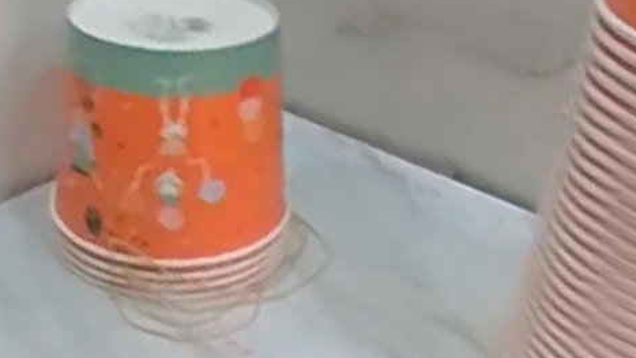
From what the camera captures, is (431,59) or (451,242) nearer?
(451,242)

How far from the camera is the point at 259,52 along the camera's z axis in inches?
23.80

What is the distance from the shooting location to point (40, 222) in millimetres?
689

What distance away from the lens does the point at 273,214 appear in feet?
2.151

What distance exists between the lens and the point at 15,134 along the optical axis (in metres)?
0.722

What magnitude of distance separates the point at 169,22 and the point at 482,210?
28.7 cm

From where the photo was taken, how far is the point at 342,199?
2.481ft

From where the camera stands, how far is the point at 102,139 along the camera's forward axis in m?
0.591

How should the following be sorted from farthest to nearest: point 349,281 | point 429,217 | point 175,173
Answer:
point 429,217, point 349,281, point 175,173

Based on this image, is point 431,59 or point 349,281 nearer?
point 349,281

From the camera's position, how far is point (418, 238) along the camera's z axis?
73.5 cm

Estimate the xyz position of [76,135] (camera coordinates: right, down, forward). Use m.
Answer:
(-0.147, -0.027, 0.604)

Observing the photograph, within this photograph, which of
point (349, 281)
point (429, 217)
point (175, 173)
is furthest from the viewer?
point (429, 217)

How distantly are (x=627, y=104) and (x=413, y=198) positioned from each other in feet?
1.161

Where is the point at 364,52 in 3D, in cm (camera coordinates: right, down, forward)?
(3.5, -9.8, 80.6)

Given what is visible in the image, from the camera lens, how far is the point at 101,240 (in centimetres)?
61.7

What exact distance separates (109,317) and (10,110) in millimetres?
200

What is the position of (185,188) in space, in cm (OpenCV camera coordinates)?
(-7.9, 0.6, 59.9)

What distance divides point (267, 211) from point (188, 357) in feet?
0.384

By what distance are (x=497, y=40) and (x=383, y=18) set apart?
9.2 centimetres

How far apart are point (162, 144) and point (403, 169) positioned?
271mm

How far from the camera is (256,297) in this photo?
636 mm
